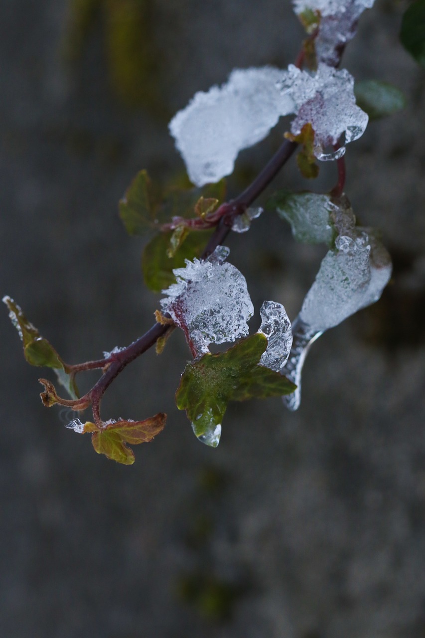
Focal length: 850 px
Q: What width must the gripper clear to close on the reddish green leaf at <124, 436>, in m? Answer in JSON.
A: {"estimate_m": 0.011}
